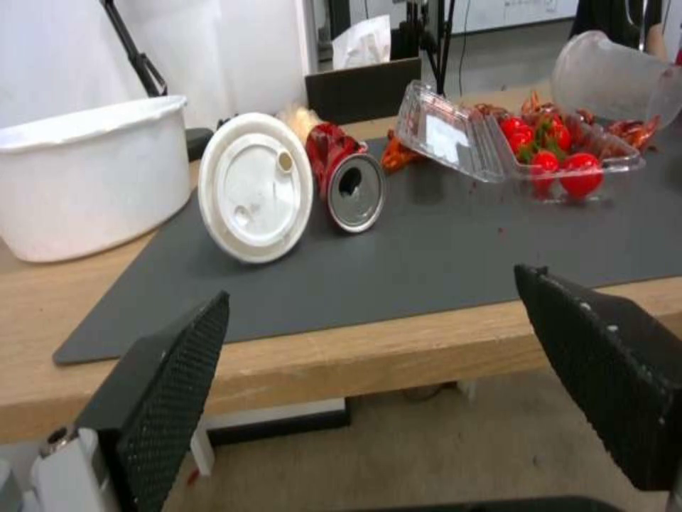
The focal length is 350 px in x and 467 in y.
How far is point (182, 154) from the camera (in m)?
0.41
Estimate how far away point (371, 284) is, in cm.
24.5
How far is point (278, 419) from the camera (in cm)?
115.1
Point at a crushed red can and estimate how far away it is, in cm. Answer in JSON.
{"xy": [349, 175], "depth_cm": 29.9}
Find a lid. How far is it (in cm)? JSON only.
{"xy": [254, 173], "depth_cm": 26.3}
